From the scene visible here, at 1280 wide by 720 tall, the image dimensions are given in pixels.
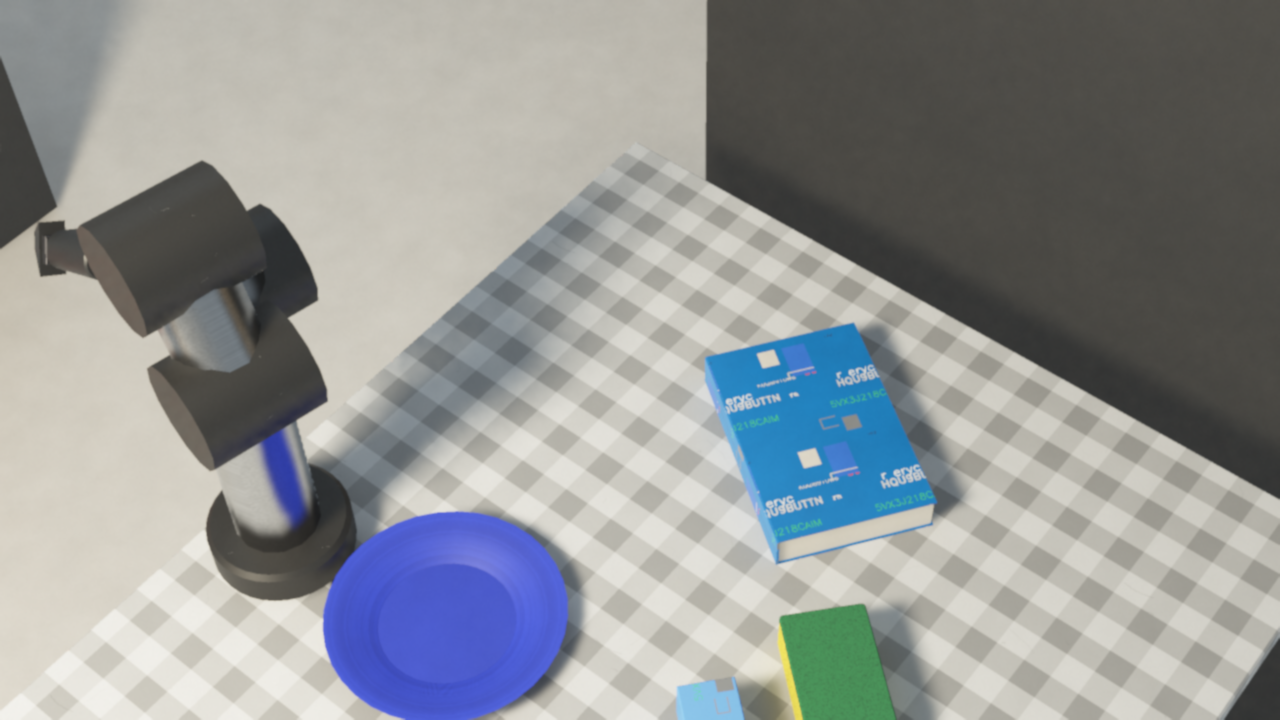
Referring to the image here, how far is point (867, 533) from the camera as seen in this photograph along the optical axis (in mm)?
1464

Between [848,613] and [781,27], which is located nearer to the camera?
[848,613]

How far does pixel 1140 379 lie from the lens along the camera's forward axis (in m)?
1.691

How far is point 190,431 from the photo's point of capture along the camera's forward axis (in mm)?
1302

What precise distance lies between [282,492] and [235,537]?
8.7 cm

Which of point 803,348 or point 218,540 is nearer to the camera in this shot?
point 218,540

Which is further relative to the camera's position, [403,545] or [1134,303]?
[1134,303]

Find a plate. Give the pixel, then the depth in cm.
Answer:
(445,616), 143.1 cm

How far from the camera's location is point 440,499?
4.931 feet

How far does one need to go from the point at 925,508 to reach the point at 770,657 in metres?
0.170

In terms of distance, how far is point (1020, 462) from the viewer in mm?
1513

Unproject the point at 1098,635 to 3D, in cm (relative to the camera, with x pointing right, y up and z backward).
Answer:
(34.1, -20.5, -141.4)

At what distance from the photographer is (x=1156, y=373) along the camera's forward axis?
167.2cm

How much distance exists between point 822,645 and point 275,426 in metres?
0.419

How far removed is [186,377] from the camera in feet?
4.190

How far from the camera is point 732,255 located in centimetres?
165.8

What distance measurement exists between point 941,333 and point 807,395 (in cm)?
15.1

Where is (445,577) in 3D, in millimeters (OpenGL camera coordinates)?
(-149, -166, -1453)
